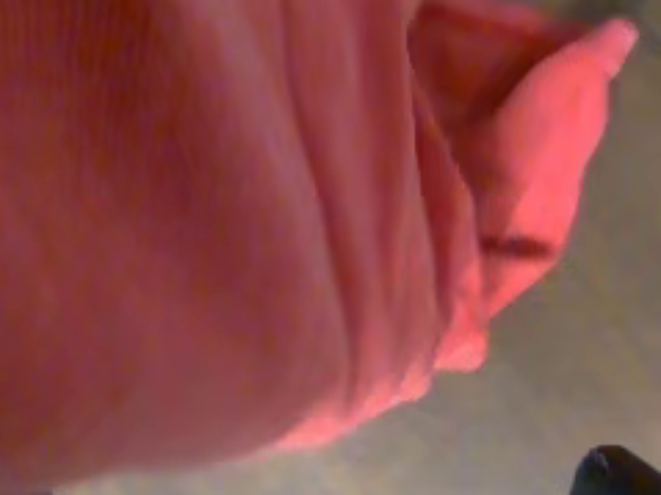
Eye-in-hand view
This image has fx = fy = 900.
Quick check: how far is the surface at x=584, y=399 from the surface at x=620, y=142? Reply in plain English.
Answer: The straight-line distance between the surface at x=584, y=399 and the surface at x=620, y=142 is 81 millimeters.
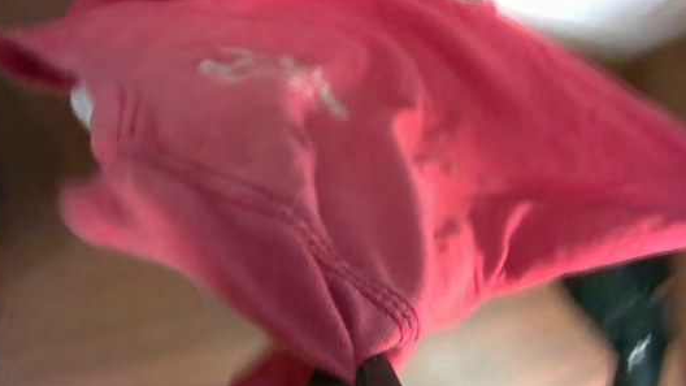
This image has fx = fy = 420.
Quick check: how far is the surface at x=117, y=306 from the surface at x=587, y=0? Reply in plain English.
Answer: The straight-line distance between the surface at x=117, y=306 and the surface at x=587, y=0 is 783 millimeters.
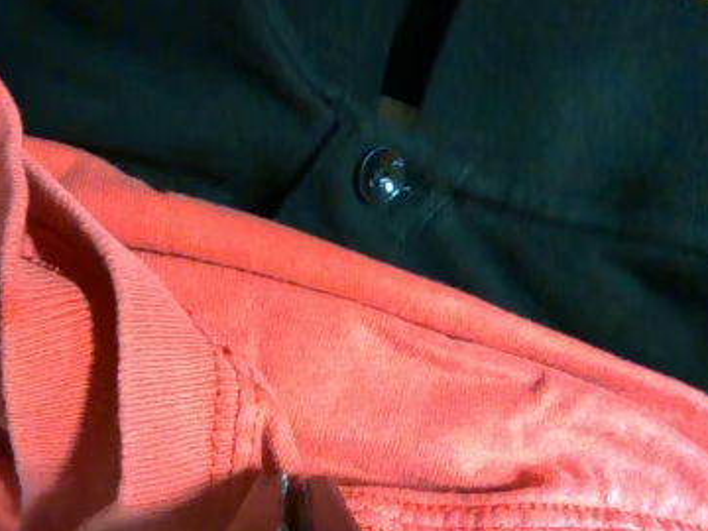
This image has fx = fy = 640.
Quick check: how far is the surface at x=649, y=91 from the surface at x=343, y=295? Reply in plain English.
Answer: The straight-line distance between the surface at x=649, y=91 and the surface at x=343, y=295 is 85 millimeters.
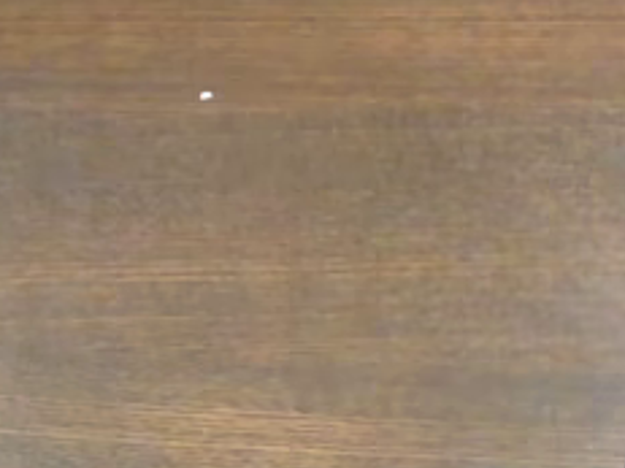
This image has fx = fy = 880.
Quick check: how far is the surface at x=36, y=458 from the surface at x=301, y=236? Reply in plain English.
Answer: The straight-line distance between the surface at x=36, y=458 and the surface at x=301, y=236 is 136 millimeters.
